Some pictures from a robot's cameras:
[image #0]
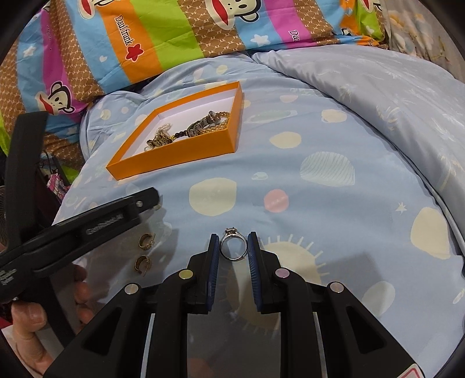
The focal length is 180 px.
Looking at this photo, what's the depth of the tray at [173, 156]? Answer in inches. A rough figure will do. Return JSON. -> {"value_in": 8}
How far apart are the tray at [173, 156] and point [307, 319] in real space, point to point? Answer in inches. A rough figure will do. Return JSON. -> {"value_in": 8}
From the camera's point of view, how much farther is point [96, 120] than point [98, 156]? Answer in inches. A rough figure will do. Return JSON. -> {"value_in": 5}
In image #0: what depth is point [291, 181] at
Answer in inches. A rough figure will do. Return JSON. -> {"value_in": 6}
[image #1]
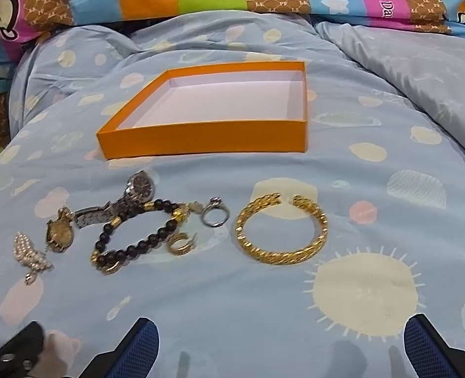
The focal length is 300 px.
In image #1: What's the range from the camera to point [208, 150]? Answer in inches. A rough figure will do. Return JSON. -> {"value_in": 11}
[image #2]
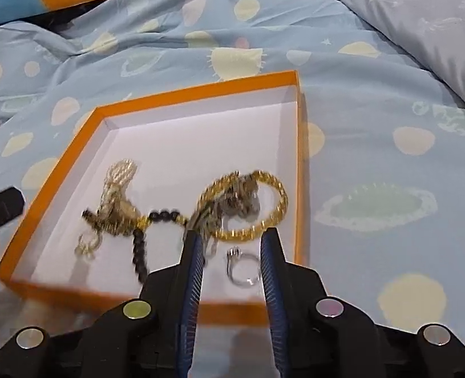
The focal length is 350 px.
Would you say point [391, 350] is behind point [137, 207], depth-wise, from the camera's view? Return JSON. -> {"value": false}
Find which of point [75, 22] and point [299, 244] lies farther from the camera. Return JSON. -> {"value": "point [75, 22]"}
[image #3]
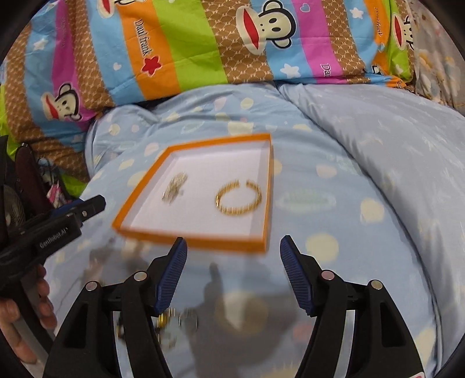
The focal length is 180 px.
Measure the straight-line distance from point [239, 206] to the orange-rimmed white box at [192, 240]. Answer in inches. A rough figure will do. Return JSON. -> {"value_in": 3}
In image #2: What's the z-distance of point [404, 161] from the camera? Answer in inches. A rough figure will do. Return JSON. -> {"value_in": 9}
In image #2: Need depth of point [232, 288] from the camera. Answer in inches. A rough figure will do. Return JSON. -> {"value_in": 8}
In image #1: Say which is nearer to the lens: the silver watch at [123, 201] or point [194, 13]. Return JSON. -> {"value": "silver watch at [123, 201]"}
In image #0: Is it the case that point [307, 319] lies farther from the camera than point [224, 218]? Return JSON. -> {"value": false}
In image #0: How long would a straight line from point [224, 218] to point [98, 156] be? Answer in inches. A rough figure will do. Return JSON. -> {"value_in": 18}
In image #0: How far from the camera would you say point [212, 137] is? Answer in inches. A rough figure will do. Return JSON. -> {"value_in": 7}
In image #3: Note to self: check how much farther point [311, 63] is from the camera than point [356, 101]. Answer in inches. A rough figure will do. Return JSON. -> {"value_in": 4}
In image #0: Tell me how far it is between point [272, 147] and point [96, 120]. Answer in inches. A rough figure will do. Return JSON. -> {"value_in": 28}
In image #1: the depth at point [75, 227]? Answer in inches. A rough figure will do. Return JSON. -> {"value_in": 9}
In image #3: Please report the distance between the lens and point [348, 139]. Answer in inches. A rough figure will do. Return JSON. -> {"value_in": 9}
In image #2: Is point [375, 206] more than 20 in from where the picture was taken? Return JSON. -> {"value": false}
